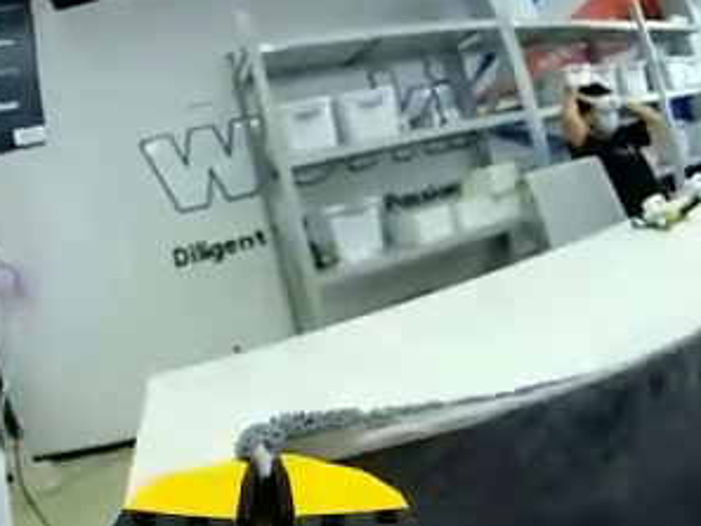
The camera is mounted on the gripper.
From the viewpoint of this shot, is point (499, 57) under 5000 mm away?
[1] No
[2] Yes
[2]
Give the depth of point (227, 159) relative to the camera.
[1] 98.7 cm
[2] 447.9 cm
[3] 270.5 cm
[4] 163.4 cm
[3]
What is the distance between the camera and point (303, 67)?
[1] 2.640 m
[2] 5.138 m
[1]
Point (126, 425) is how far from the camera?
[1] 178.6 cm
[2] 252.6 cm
[2]
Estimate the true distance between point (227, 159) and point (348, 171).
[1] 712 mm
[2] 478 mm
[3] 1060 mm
[1]
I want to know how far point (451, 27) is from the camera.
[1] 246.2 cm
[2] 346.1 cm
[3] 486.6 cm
[1]
